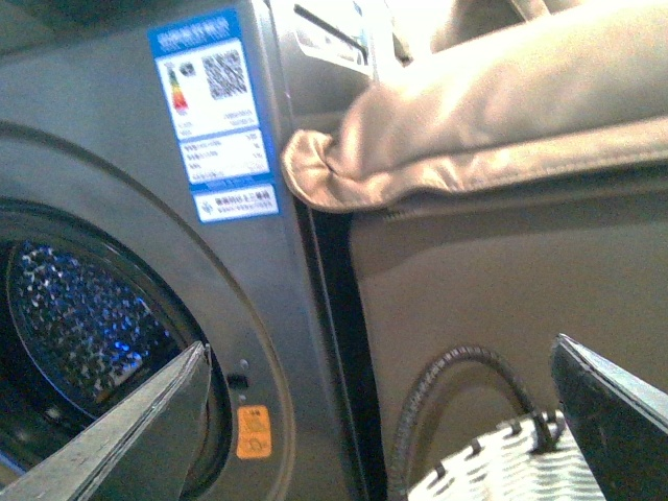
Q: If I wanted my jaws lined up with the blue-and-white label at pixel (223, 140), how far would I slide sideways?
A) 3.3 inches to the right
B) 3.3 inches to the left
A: B
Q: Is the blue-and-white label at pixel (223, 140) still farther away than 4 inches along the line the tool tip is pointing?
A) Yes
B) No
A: A
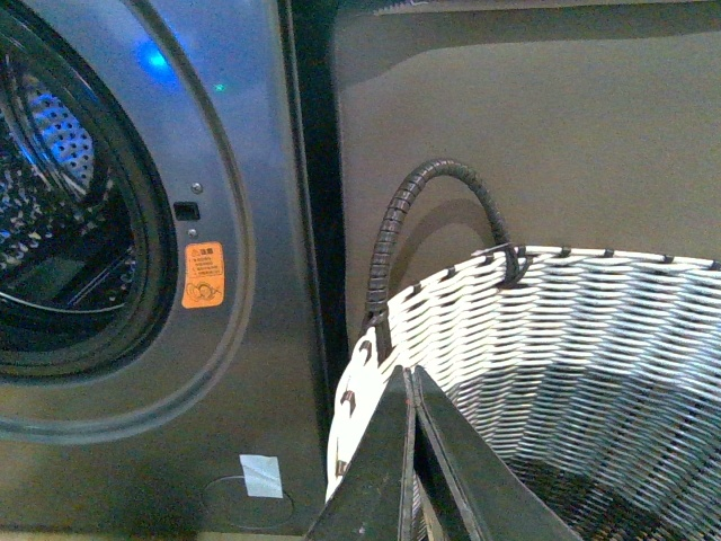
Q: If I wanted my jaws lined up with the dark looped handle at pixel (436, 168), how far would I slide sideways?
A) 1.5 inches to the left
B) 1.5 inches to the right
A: B
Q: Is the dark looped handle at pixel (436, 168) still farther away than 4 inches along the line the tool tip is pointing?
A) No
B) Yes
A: B
